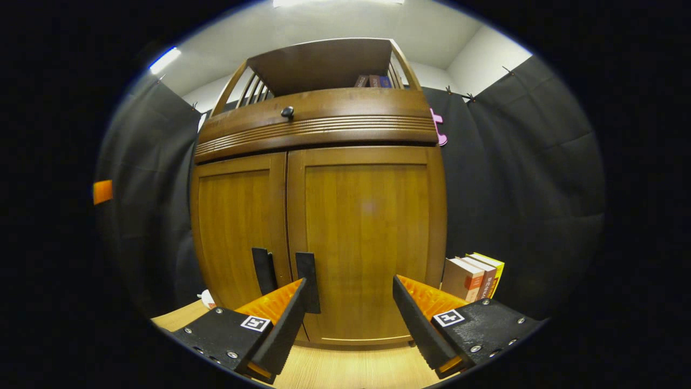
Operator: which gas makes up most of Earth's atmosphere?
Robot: nitrogen
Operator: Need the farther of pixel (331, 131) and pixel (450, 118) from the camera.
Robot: pixel (450, 118)
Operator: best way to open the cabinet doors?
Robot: pull gently on the dark handles
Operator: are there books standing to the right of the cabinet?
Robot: Yes, a few books are standing there.
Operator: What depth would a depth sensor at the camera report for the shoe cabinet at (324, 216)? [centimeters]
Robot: around 30.7 centimetres
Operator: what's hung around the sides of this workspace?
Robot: black fabric curtains
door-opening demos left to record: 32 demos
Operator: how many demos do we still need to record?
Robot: There are 32 demos left to record.
